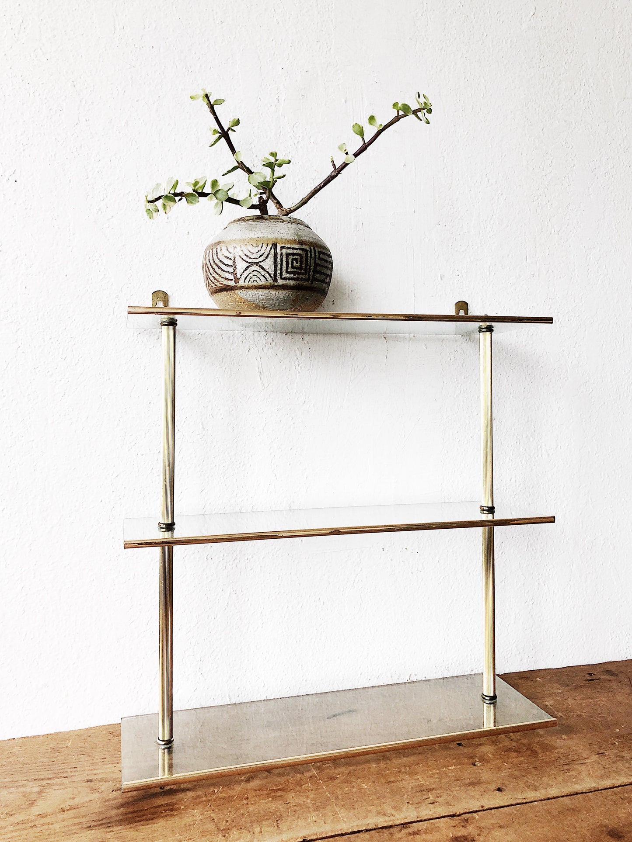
From where this photo was taken, how far away is the glass shelf panel at (316, 522)? [cm] Leave out the unit.
Answer:
84.3
Depth estimate for the bottom glass shelf at (319, 727), please. [cm] Leave out the unit.
Answer:
85.0
What's the camera depth reading for the round stoneware vase? [cm] Leave out the unit.
Answer:
79.0
Distance of the brass and glass shelf at (317, 712) from the lens? [cm] Leave out the unit.
Answer:
88.3
Please report the distance between the lens and the fluted brass rod at (168, 527). [cm] Leave out the unit.
Answer:
80.3
How far is the brass shelf edge trim at (333, 754) from where the picture was taken? [cm] Leave out the unit.
Answer:
80.2
